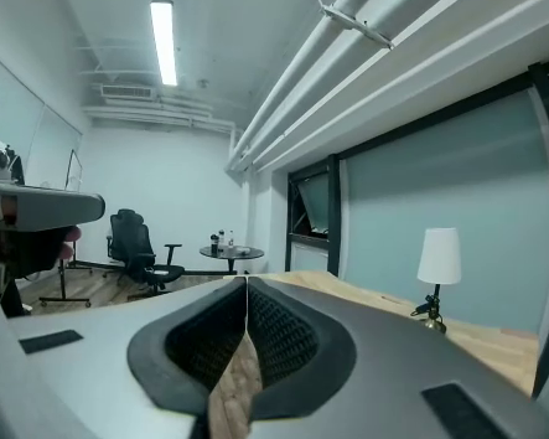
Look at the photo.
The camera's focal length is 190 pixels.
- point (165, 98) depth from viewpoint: 234.8 cm.
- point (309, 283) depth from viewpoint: 120.3 cm.
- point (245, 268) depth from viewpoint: 333.5 cm.
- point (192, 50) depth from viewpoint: 169.0 cm.
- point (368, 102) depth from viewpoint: 103.8 cm.
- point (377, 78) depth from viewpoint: 89.7 cm.
